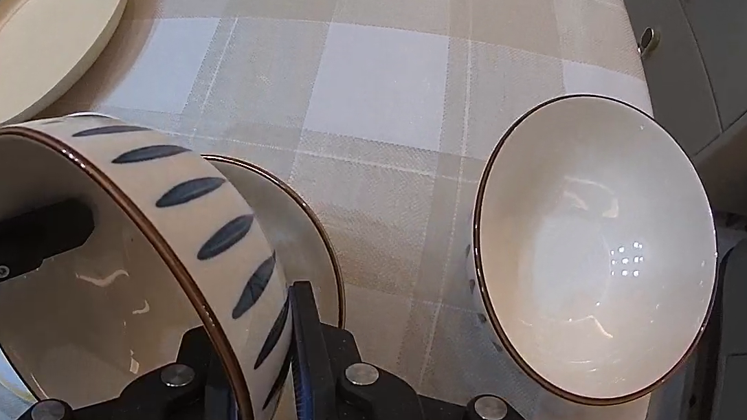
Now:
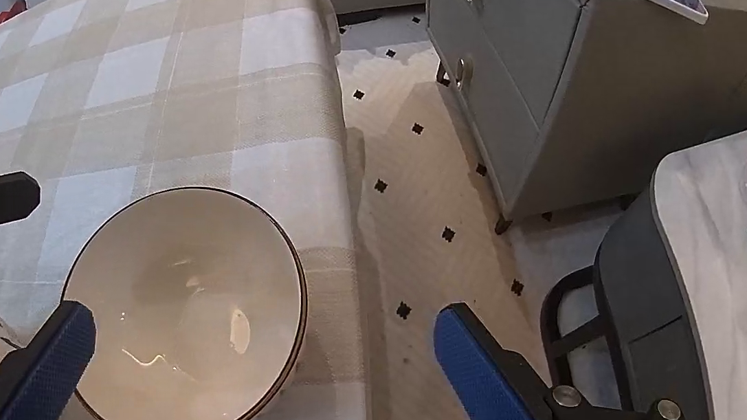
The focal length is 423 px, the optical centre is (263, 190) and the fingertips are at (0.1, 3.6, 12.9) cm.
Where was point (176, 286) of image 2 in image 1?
[547, 199]
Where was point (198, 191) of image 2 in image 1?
[622, 106]
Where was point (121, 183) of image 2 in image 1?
[430, 53]
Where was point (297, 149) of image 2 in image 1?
[623, 83]
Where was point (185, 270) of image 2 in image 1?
[568, 185]
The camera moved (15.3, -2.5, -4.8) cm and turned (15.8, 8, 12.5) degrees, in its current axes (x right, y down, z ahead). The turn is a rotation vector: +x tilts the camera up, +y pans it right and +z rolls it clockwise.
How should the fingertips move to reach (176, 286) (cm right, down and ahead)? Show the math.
Same point in image 1: (547, 199)
Lens distortion: too large to triangulate
Estimated depth ≈ 21.5 cm
Right of the camera ≈ -4.6 cm
Down from the camera ≈ 5.0 cm
Offset = (right, down, depth) − fingertips = (-4.6, 5.0, 21.5) − (0.1, 3.6, 12.9) = (-4.7, 1.4, 8.6) cm
Between the fingers? no
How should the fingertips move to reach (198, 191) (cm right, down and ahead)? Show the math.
Same point in image 1: (622, 106)
Lens distortion: too large to triangulate
Estimated depth ≈ 19.4 cm
Right of the camera = (x − centre x) × depth / focal length = (198 − 263) × 19.4 / 423 = -3.0 cm
Down from the camera = (y − centre y) × depth / focal length = (191 − 190) × 19.4 / 423 = 0.0 cm
Offset = (right, down, depth) − fingertips = (-3.0, 0.0, 19.4) − (0.1, 3.6, 12.9) = (-3.1, -3.6, 6.5) cm
Between the fingers? no
